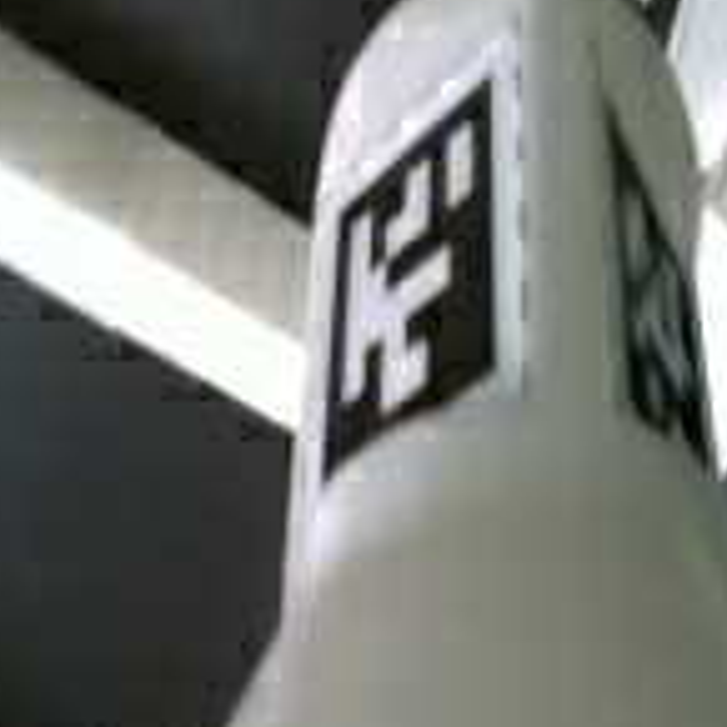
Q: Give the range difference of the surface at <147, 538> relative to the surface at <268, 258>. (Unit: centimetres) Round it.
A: 8 cm
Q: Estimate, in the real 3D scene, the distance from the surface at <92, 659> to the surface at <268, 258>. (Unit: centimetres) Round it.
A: 18 cm
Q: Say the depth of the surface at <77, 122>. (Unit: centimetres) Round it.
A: 24 cm
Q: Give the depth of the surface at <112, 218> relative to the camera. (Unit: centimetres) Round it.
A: 23 cm
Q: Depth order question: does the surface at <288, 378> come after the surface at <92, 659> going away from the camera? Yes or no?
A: no
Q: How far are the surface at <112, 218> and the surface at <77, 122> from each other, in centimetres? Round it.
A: 2 cm
